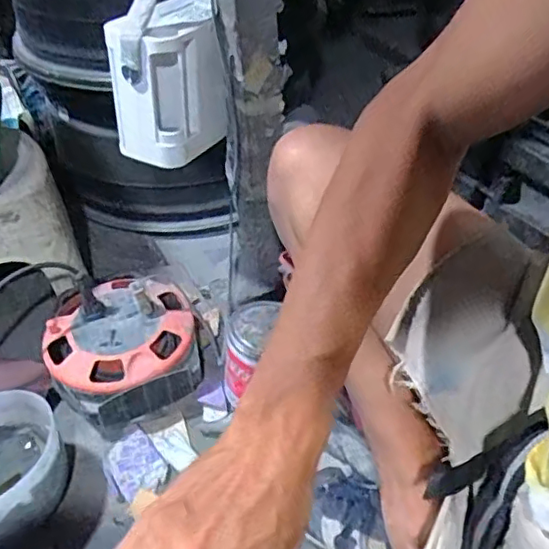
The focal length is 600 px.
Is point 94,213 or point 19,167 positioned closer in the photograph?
point 19,167

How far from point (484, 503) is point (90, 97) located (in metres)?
0.773

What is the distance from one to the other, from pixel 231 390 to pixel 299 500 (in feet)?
1.487

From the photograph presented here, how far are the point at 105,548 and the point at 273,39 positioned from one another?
59.6 cm

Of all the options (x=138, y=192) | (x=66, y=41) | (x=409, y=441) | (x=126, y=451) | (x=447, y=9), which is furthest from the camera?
(x=447, y=9)

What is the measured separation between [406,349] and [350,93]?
1220 mm

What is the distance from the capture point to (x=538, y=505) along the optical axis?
345mm

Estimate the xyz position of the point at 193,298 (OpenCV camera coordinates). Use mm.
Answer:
(-131, 38, 971)

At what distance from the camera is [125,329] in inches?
31.33

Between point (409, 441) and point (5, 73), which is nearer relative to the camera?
point (409, 441)

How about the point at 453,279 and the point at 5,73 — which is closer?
the point at 453,279

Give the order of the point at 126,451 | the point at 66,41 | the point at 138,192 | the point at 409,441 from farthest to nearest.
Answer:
the point at 138,192, the point at 66,41, the point at 126,451, the point at 409,441

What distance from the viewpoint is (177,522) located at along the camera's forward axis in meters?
0.320

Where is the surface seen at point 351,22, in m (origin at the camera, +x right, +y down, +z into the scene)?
(0.196, -0.642, 1.524)

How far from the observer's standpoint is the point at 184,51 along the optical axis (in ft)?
2.087

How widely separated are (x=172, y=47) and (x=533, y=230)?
476mm

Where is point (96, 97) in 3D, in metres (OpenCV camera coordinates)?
(-0.276, -0.274, 0.912)

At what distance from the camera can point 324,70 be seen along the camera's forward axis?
148.7cm

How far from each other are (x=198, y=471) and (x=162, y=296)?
52.6cm

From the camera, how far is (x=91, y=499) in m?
0.731

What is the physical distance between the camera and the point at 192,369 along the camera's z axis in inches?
31.25

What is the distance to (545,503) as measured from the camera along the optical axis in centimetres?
34.1

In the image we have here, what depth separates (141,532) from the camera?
33.2 cm
